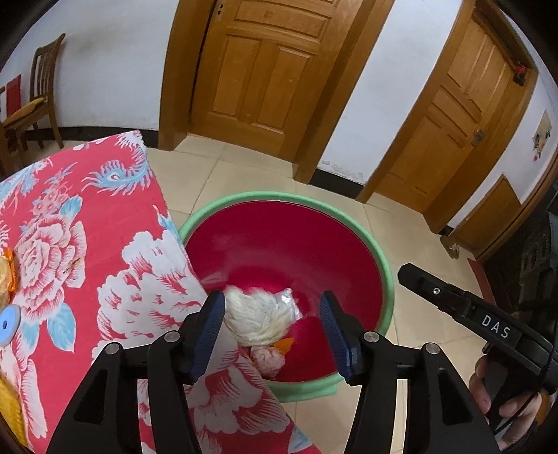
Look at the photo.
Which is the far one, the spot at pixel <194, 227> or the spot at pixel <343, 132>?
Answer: spot at pixel <343, 132>
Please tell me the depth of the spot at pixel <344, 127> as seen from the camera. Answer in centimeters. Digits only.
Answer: 102.1
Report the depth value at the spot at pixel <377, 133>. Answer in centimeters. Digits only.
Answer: 101.6
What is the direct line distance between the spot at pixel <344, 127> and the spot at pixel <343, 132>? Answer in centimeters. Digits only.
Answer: 3.3
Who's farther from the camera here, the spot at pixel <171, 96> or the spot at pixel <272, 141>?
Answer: spot at pixel <272, 141>
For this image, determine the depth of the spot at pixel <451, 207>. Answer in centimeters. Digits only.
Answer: 133.6
